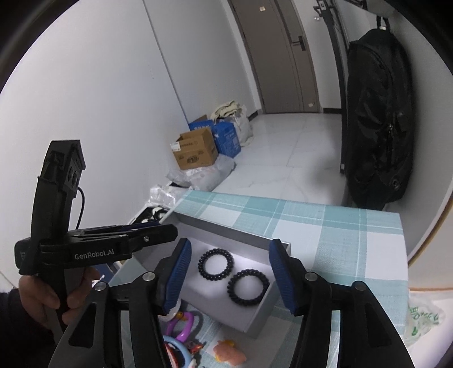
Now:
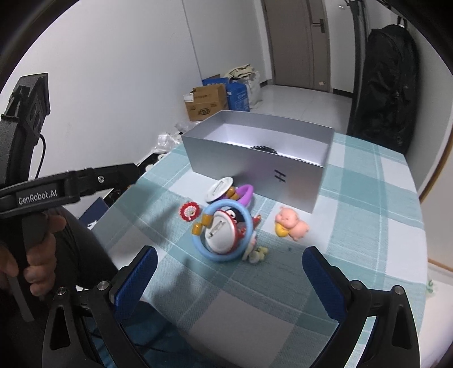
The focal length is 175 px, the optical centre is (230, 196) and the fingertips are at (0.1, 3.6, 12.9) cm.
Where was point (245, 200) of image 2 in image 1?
[184, 336]
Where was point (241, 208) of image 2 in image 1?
[179, 346]
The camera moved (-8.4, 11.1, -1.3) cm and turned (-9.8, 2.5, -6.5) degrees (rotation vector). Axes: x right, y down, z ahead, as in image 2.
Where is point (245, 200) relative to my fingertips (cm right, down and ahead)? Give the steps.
Same point in image 1: (184, 336)
Lens distortion: too large to triangulate
Depth: about 16.5 cm
Right of the camera = (x - centre x) * depth / focal length = (245 - 230) * 16.5 / 175 = 1.4 cm
Down from the camera = (y - centre y) * depth / focal length = (200 - 196) * 16.5 / 175 = 0.4 cm
Offset = (right, down, depth) - fingertips = (1.4, 0.4, 16.5) - (0.1, 3.6, 12.9) = (1.3, -3.2, 3.6) cm
Is that point where the fingertips would close? no
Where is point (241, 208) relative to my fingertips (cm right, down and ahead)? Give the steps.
Same point in image 1: (179, 346)
Lens distortion: too large to triangulate
Depth: about 15.5 cm
Right of the camera = (x - centre x) * depth / focal length = (241 - 230) * 15.5 / 175 = 1.0 cm
Down from the camera = (y - centre y) * depth / focal length = (208 - 196) * 15.5 / 175 = 1.1 cm
Offset = (right, down, depth) - fingertips = (1.0, 1.1, 15.5) - (0.1, 3.6, 12.9) = (0.9, -2.5, 2.6) cm
Is that point where the fingertips would close? no
